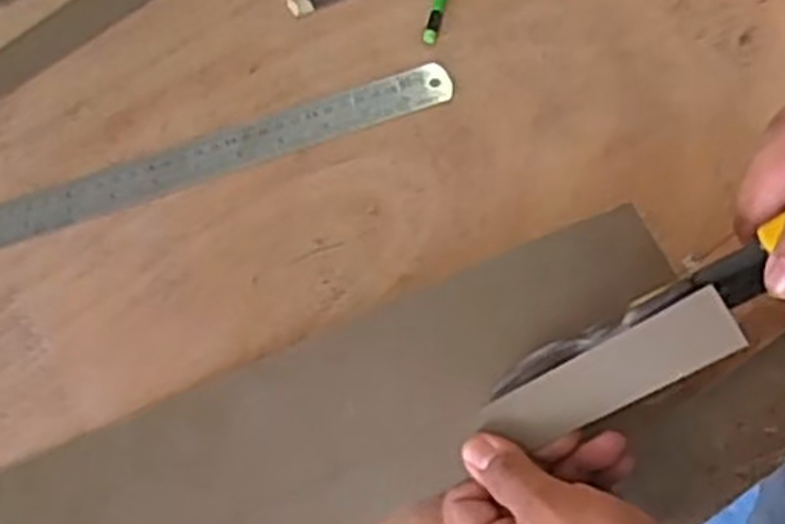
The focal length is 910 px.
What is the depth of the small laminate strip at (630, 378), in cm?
40.8
